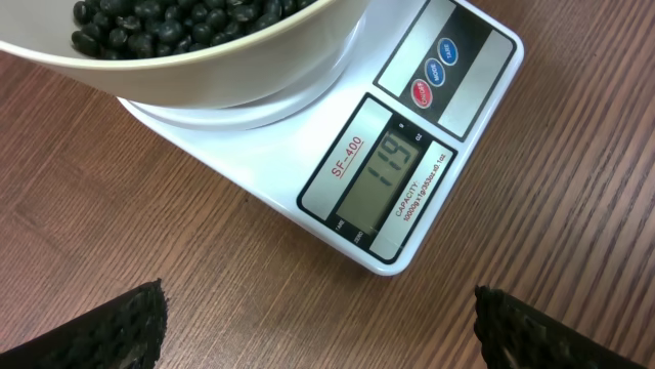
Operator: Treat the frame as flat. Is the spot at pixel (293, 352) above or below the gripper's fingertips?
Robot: below
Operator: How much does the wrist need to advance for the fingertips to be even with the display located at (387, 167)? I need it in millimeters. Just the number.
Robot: 81
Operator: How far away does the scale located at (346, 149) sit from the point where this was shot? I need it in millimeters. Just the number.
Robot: 163
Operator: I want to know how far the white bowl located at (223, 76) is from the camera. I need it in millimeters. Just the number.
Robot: 96
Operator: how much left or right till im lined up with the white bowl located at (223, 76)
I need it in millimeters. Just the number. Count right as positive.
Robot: -30
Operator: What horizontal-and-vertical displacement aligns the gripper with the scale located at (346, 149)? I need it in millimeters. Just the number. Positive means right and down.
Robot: +9, -16
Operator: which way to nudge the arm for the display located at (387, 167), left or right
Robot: right
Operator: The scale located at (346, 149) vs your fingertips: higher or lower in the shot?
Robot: higher
